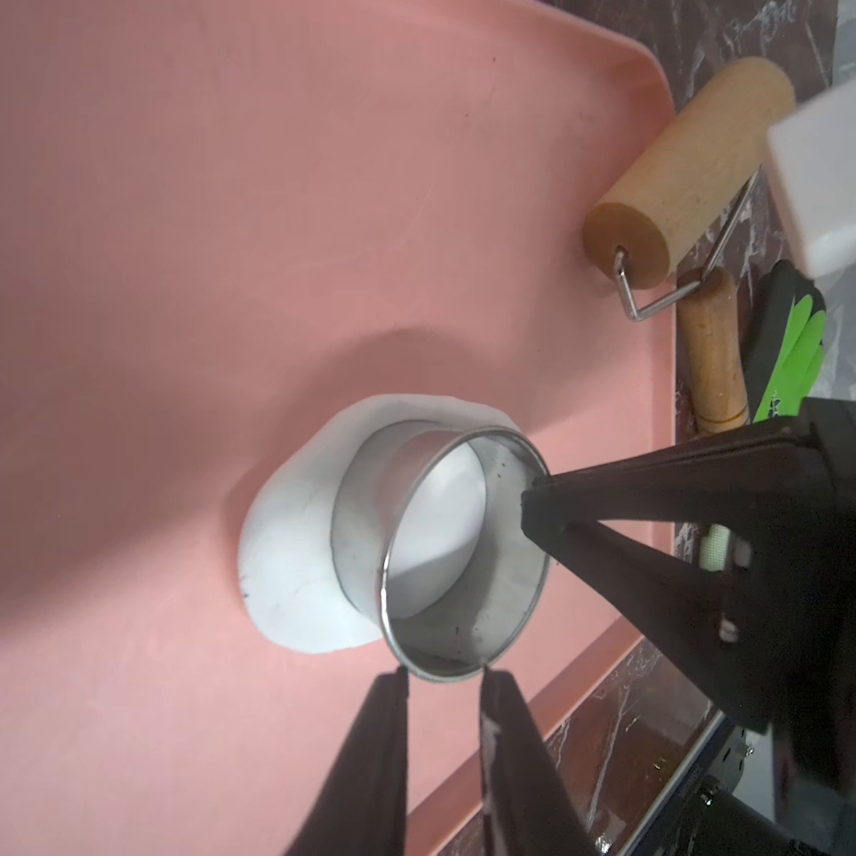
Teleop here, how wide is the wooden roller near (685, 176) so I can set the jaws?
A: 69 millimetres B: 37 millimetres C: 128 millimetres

B

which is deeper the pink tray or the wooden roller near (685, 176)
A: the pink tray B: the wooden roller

B

